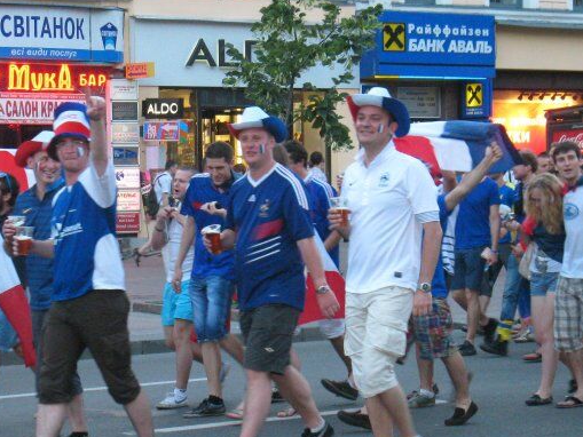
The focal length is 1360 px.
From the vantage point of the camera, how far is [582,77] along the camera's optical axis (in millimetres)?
30568

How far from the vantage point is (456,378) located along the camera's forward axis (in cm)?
897

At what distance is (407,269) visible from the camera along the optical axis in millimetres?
6942

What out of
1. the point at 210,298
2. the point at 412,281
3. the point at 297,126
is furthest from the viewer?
the point at 297,126

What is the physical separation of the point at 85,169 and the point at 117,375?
1098 millimetres

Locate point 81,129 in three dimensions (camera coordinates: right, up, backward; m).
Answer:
(-1.11, 0.47, -7.18)

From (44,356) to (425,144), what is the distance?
13.6ft

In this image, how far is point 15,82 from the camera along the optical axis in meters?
24.4

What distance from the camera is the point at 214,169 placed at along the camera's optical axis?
9.00m

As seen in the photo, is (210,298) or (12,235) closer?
(12,235)

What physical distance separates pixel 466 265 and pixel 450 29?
16.0 m

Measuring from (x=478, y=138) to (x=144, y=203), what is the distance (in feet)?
51.4

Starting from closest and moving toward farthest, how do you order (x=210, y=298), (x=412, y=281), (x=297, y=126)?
(x=412, y=281) < (x=210, y=298) < (x=297, y=126)

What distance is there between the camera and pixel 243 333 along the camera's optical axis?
25.5 feet

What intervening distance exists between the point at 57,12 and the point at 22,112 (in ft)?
6.35

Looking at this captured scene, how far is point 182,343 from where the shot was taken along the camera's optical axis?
378 inches

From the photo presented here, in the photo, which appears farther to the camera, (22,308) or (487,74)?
(487,74)

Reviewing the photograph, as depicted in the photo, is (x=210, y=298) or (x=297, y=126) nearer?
(x=210, y=298)

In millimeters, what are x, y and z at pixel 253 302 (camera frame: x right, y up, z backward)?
(-204, -456, -7370)

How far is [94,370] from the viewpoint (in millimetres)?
12311

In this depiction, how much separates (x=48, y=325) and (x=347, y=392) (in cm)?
329

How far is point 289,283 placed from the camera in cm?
736

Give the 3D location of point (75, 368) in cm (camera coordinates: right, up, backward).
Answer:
(-117, -81, -728)
